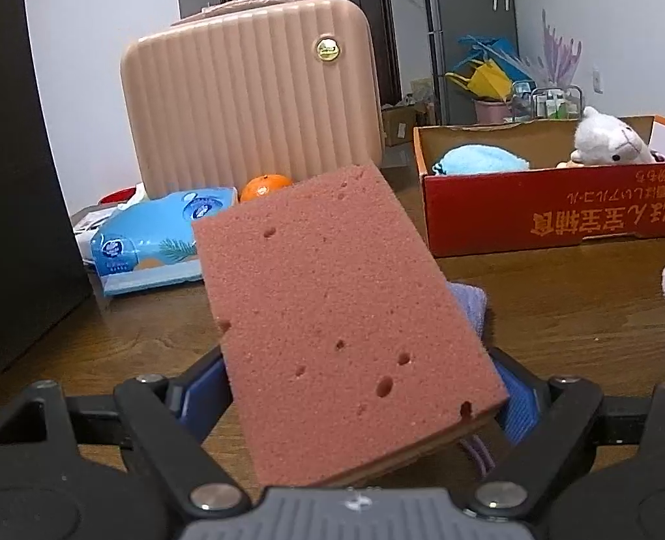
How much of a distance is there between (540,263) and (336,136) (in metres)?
0.278

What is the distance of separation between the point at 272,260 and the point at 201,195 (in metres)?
0.319

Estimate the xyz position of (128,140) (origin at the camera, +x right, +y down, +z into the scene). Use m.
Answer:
(-1.250, -0.763, 2.708)

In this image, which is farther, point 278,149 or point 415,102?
point 415,102

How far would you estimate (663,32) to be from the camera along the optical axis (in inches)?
43.02

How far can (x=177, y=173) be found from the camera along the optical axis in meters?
0.562

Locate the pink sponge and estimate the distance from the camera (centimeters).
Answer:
(343, 320), 13.3 centimeters

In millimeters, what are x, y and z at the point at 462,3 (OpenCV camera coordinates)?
(790, -1636, 2612)

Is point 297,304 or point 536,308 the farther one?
point 536,308

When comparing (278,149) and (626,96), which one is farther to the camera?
(626,96)

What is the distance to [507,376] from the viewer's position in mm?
120

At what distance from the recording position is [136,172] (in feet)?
9.181

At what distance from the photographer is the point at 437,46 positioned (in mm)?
2763

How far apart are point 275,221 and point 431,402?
2.96 inches

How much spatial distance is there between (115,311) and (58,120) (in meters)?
2.938

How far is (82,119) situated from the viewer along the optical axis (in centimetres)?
266.1

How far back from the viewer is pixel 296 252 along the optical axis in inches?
5.82

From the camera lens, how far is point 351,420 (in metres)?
0.118
